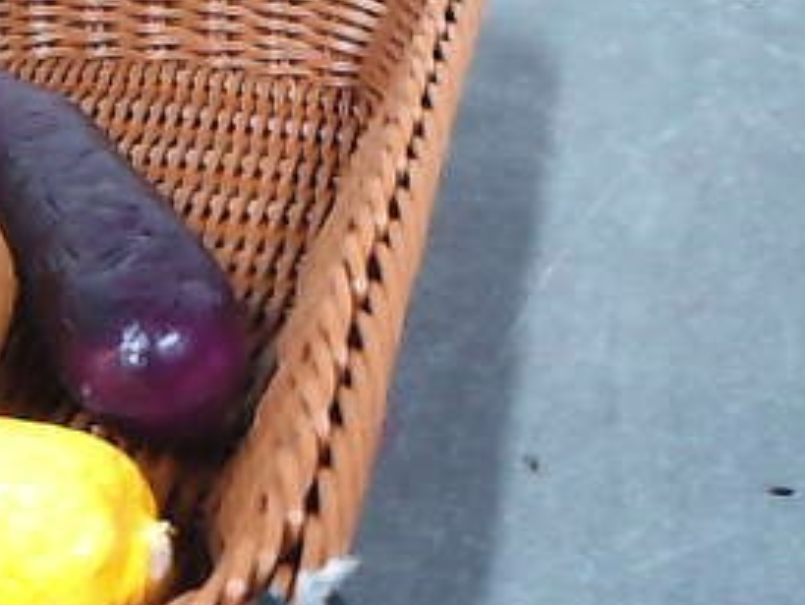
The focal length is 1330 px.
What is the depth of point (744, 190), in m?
0.372
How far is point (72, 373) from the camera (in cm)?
25.3
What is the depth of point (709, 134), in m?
0.394
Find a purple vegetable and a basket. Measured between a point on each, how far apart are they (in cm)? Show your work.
Purple vegetable: at (137, 314), depth ≈ 25.1 cm
Basket: at (263, 25), depth ≈ 39.9 cm
Gap in the image plane ≈ 9.4 cm
Depth gap = 39.9 − 25.1 = 14.8 cm
Distance = √(gap in the image plane² + depth gap²) = √(9.4² + 14.8²) = 17.5 cm
